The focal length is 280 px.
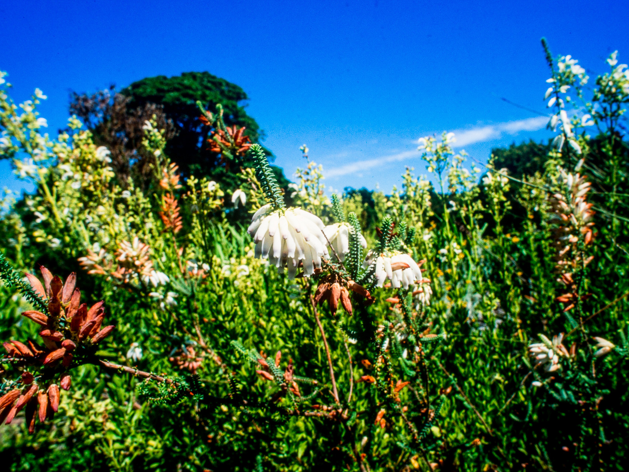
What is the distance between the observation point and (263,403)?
716 millimetres

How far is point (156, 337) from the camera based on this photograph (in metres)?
1.69

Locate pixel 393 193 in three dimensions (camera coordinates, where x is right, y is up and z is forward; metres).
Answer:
(0.79, 0.43, 2.87)

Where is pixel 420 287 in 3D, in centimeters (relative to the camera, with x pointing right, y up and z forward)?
(49, -24, 131)

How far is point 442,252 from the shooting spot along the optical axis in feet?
7.74

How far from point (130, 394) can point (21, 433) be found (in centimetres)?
92

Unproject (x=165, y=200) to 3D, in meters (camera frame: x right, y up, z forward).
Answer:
(-0.99, 0.23, 1.87)

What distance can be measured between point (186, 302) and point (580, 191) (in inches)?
91.5

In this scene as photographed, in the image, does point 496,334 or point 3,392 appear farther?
point 496,334

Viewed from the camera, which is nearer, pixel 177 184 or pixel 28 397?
pixel 28 397

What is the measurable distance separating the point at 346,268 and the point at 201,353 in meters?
1.26

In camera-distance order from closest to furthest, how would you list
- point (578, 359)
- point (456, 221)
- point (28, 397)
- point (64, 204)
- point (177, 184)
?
1. point (28, 397)
2. point (578, 359)
3. point (177, 184)
4. point (64, 204)
5. point (456, 221)

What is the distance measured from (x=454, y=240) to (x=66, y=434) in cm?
274

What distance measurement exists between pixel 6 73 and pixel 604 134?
14.9ft

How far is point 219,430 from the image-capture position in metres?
1.33

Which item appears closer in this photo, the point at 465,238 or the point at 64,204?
the point at 64,204

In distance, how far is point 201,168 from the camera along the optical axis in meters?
12.5

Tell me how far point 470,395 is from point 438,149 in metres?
1.91

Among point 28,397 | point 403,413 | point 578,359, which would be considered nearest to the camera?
point 28,397

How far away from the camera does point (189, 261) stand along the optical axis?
2.11 meters

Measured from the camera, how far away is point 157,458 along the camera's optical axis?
1.38 meters

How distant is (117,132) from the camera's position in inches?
360

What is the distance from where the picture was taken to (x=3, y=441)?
5.82ft
